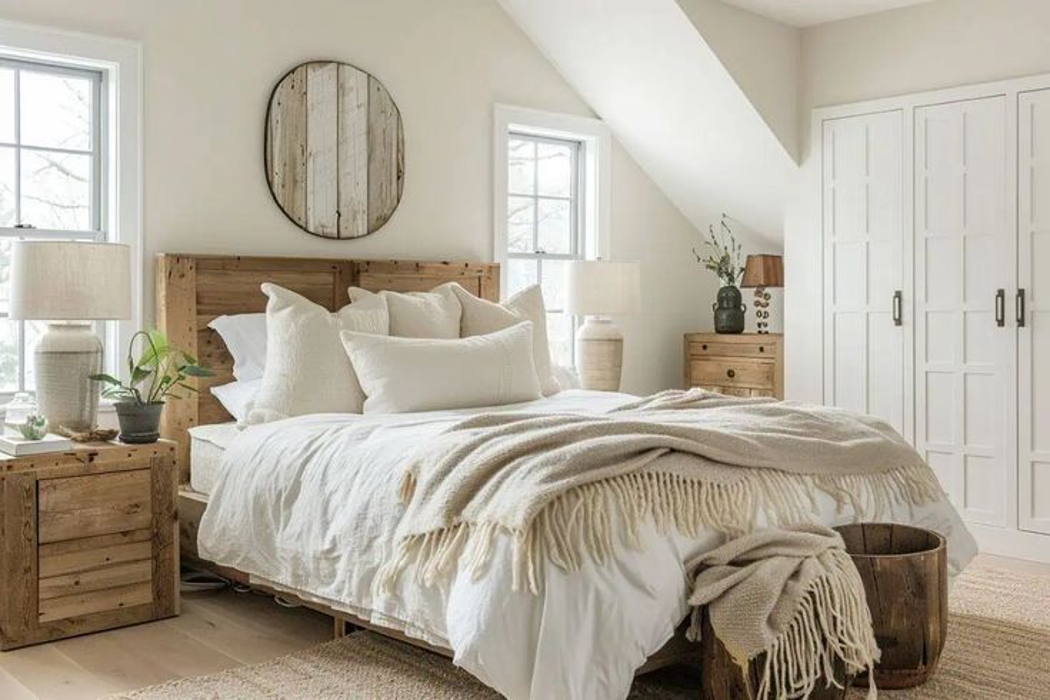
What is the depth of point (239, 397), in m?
4.21
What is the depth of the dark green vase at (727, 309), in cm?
602.0
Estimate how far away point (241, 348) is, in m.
4.32
